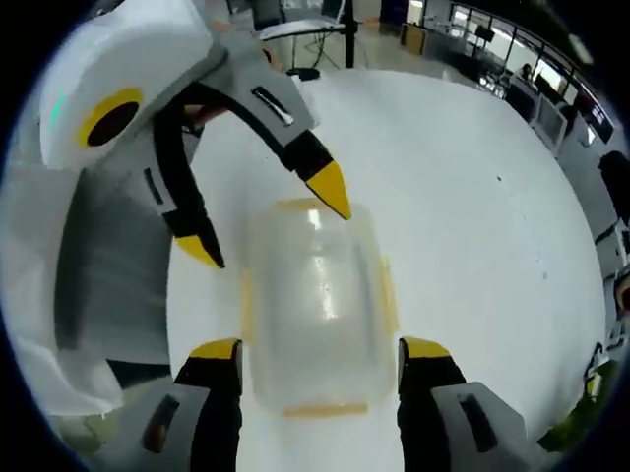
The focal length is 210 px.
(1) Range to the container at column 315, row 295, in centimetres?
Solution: 22.0 cm
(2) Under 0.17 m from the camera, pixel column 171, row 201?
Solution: yep
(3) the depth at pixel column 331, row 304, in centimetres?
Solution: 21.5 cm
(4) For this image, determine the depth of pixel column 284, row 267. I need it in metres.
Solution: 0.234 m
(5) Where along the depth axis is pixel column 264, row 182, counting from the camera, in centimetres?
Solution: 28.9 cm
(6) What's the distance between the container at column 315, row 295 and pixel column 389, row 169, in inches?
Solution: 8.3 in
